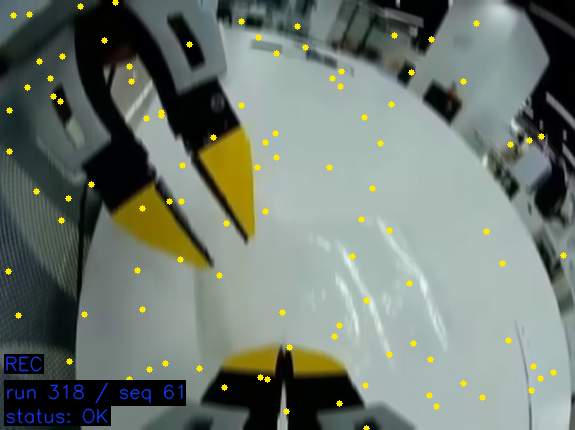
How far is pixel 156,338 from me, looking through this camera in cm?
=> 13.1 cm
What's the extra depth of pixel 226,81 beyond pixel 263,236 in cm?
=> 20.3 cm
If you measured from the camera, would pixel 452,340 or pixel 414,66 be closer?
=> pixel 452,340
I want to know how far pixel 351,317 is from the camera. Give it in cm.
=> 18.8 cm
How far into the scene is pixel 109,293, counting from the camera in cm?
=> 13.7 cm
